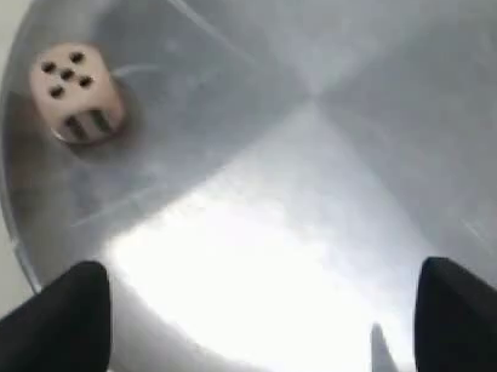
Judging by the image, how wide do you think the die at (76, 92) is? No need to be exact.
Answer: 3 cm.
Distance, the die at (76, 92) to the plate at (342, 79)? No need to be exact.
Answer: 11 cm.
